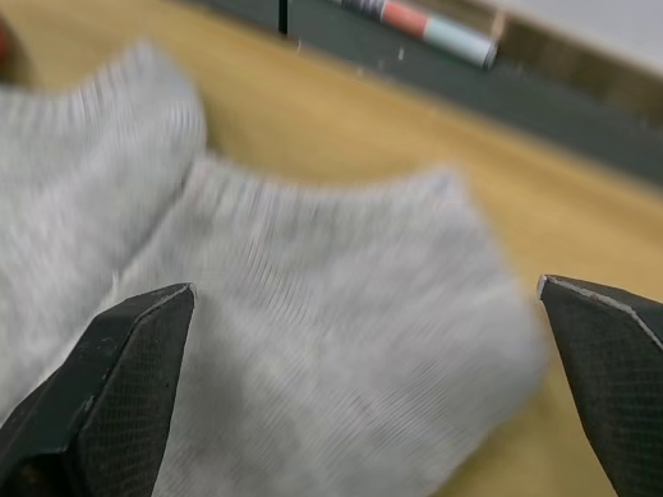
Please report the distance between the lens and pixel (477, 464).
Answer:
0.10 meters.
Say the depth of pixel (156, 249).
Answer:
0.12 meters.
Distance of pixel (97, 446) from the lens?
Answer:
0.06 meters.
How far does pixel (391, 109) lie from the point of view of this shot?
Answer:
0.15 meters.
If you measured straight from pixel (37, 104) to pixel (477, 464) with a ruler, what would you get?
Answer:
0.15 meters.
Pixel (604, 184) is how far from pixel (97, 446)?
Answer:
0.13 meters.
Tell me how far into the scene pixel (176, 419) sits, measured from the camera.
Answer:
0.11 meters.
